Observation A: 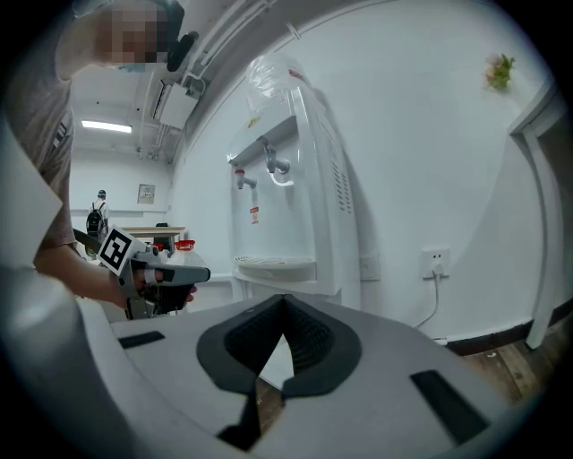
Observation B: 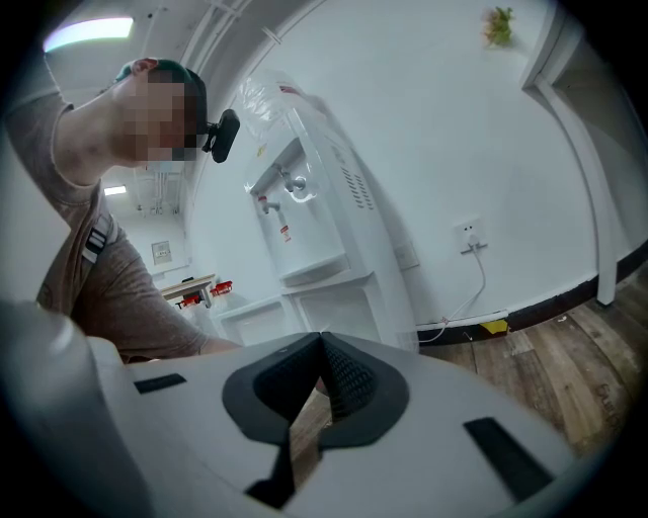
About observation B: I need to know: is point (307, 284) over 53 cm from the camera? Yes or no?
no
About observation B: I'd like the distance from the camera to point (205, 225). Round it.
roughly 178 cm
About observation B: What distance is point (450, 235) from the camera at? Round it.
roughly 39 cm
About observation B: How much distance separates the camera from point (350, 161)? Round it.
roughly 45 cm
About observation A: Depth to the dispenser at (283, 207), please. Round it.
roughly 29 cm
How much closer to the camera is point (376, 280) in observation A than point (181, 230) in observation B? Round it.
287 cm
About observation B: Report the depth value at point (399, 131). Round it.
roughly 40 cm
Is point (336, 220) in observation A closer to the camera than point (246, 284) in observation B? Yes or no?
yes
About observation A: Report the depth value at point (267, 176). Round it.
roughly 33 cm
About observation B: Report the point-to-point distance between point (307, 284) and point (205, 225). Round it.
roughly 217 cm
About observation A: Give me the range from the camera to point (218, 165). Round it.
roughly 109 cm
